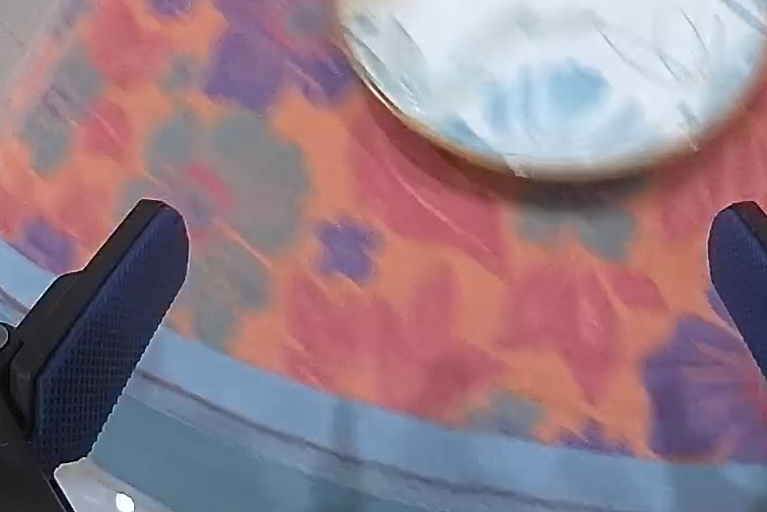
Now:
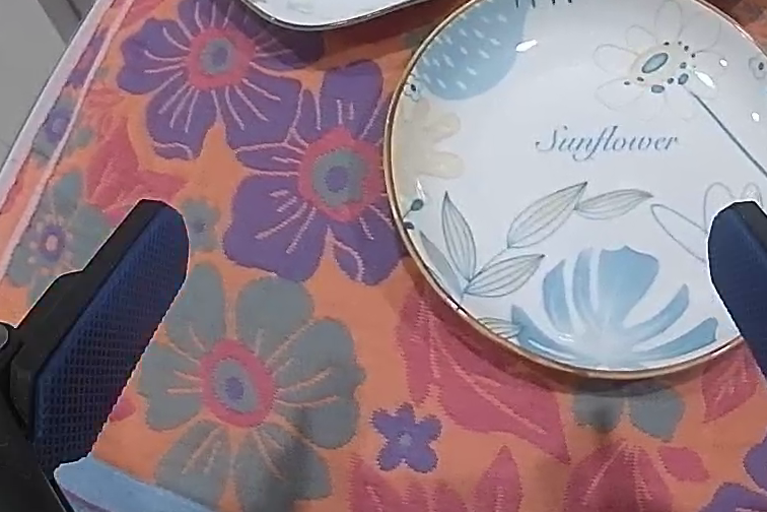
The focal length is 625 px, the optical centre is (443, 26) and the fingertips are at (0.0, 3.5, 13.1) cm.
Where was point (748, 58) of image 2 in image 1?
out of view
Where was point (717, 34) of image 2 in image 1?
out of view
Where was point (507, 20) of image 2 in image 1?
out of view
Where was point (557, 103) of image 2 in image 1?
out of view
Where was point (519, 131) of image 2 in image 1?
out of view
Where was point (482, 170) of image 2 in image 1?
[434, 0]
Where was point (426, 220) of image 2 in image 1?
[378, 43]
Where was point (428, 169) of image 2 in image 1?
[382, 0]
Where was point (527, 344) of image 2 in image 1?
[462, 145]
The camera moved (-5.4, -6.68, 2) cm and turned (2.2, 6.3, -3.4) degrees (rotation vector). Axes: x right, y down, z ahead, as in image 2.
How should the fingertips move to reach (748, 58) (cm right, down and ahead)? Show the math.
Match in image 1: out of view, so can't triangulate
Depth by eye ≈ 29.2 cm
Right of the camera ≈ 15.6 cm
Down from the camera ≈ 1.6 cm
Offset = (right, down, depth) - fingertips = (15.6, 1.6, 29.2) - (0.0, 3.5, 13.1) = (15.6, -1.9, 16.1) cm
Would the fingertips close on that exact spot? no
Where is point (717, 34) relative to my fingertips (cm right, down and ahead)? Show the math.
Match in image 1: out of view, so can't triangulate
Depth by eye ≈ 30.3 cm
Right of the camera ≈ 14.3 cm
Down from the camera ≈ 0.4 cm
Offset = (right, down, depth) - fingertips = (14.3, 0.4, 30.3) - (0.0, 3.5, 13.1) = (14.3, -3.1, 17.2) cm
Would the fingertips close on that exact spot? no
